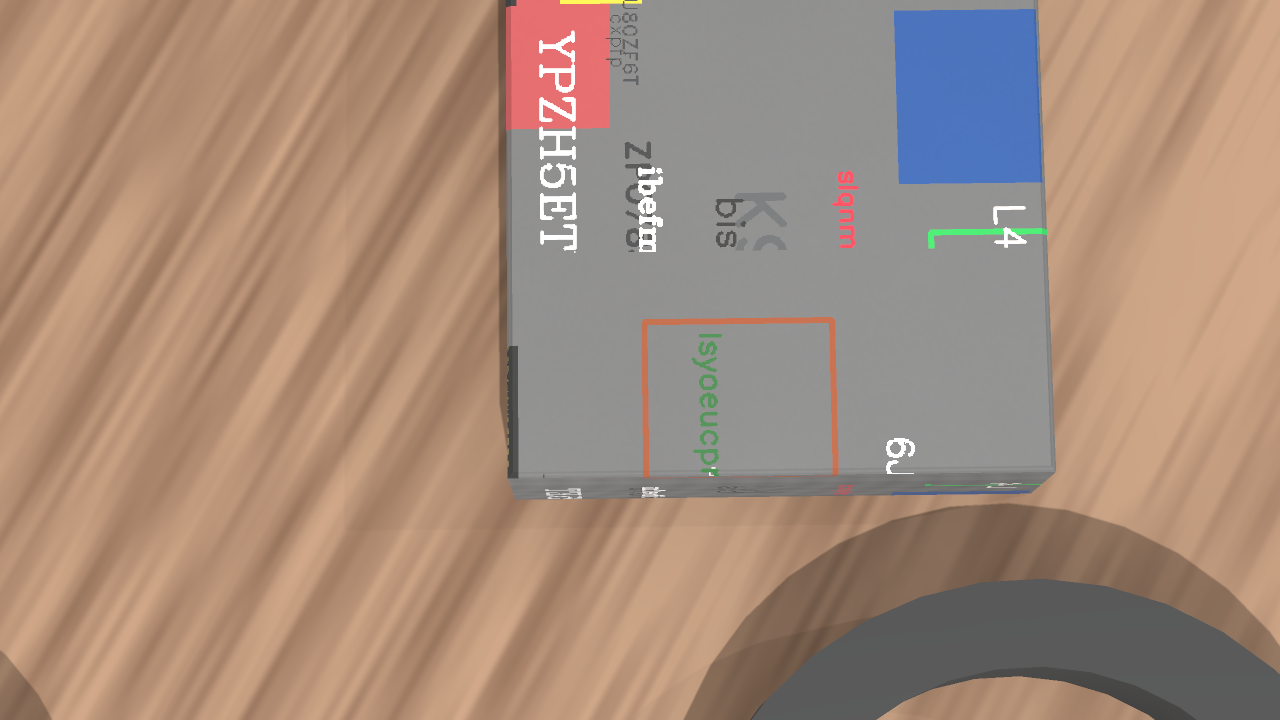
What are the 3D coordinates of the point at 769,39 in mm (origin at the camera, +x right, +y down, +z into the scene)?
(19, -46, 394)

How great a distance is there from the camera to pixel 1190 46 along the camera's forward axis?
421mm

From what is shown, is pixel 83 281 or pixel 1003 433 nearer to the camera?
pixel 1003 433

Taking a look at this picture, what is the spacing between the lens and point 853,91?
1.288 feet

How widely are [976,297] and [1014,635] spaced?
48mm

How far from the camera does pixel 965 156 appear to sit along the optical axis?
391 mm

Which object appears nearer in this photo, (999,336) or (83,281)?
(999,336)

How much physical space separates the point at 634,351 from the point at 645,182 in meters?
0.025

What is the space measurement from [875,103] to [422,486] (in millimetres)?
89

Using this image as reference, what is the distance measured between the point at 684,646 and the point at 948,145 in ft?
0.275

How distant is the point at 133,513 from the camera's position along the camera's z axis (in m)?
0.409

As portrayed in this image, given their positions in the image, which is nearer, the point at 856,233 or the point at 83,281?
the point at 856,233

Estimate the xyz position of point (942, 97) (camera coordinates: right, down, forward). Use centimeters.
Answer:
(4.4, -3.8, 39.2)

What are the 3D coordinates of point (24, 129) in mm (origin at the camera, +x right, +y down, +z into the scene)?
(-95, -35, 419)

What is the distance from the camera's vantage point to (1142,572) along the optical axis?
408 millimetres

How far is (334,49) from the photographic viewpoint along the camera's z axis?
1.382 ft

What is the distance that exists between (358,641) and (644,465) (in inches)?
2.17

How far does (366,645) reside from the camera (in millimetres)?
406

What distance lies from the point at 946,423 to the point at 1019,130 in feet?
0.144

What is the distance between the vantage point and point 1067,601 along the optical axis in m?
0.383

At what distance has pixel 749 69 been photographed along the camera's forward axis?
1.290ft
